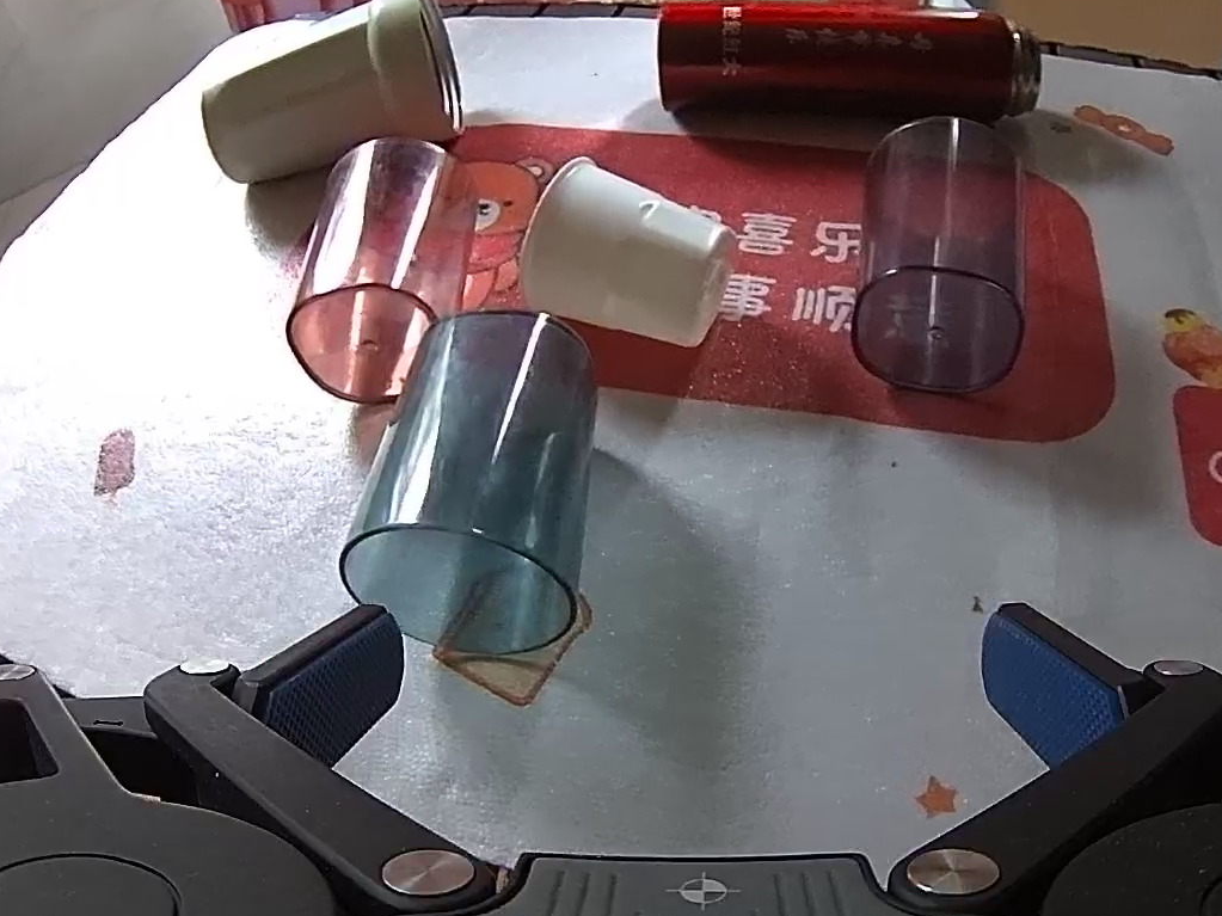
**From what you can see, is the small white cup at column 612, row 253 narrow enough to fit between fingers opened to 100 mm? Answer in JSON.**
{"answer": true}

**Quick one: in the image, is the small white cup at column 612, row 253 right of the purple-tinted cup at column 937, row 302 or left of it? Answer in JSON.**
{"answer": "left"}

**Is the purple-tinted cup at column 937, row 302 thinner than 130 mm in width? Answer in JSON.**
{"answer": true}

